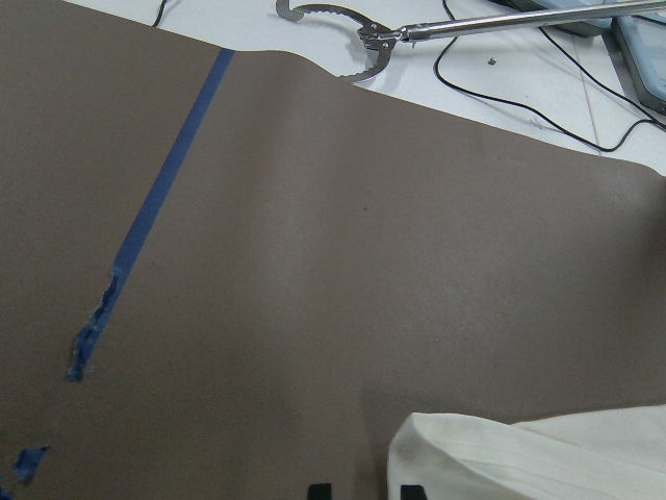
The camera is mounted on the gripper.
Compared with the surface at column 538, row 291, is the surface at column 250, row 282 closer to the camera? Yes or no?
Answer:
yes
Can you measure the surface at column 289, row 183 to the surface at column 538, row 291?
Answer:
Close to 6.6 inches.
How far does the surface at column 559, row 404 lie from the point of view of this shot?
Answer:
The camera is 10.3 inches from the surface at column 559, row 404.
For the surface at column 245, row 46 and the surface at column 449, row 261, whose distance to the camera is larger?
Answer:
The surface at column 245, row 46 is farther.
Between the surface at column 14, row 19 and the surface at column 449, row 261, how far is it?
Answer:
I get 13.1 inches.
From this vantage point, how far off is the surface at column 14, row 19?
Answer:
Roughly 12.8 inches.
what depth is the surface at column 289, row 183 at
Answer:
Roughly 11.9 inches from the viewpoint.
